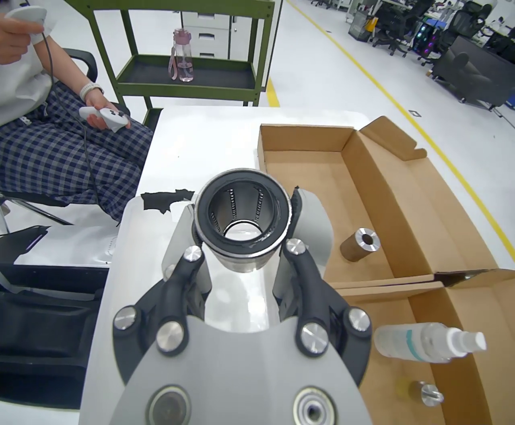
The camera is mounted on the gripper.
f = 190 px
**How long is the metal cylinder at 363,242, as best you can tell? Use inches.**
2.5 in

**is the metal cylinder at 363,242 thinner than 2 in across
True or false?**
true

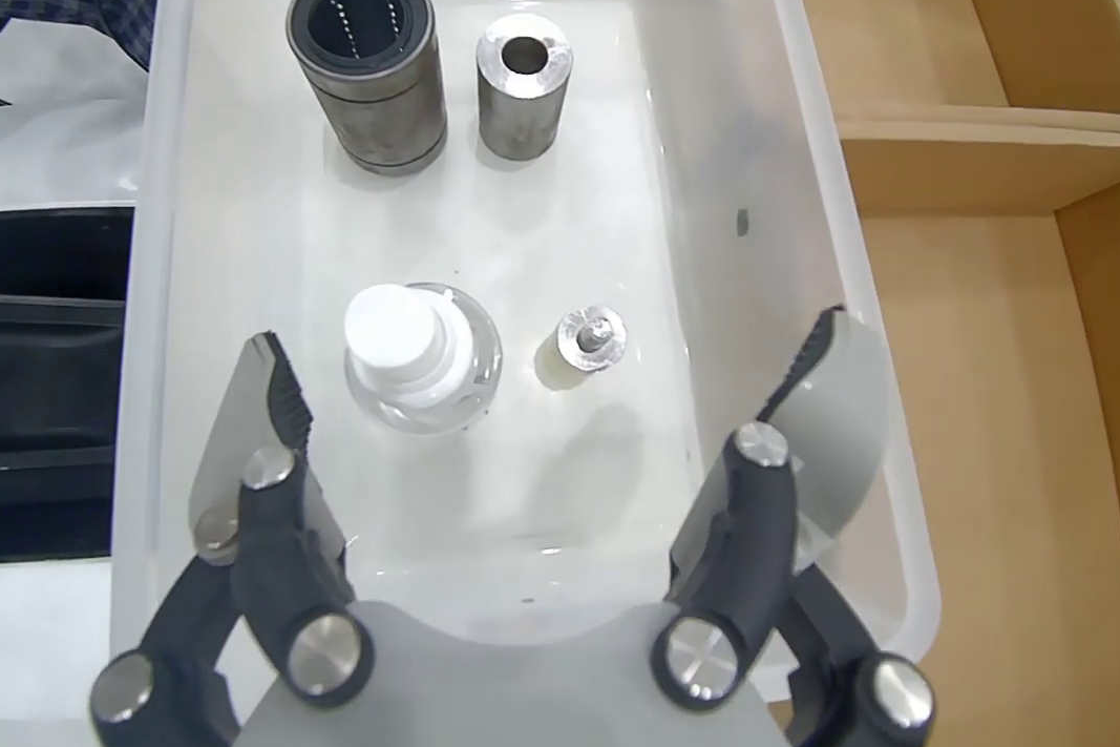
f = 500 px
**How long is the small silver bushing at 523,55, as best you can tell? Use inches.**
2.3 in

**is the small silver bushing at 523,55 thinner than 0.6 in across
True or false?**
false

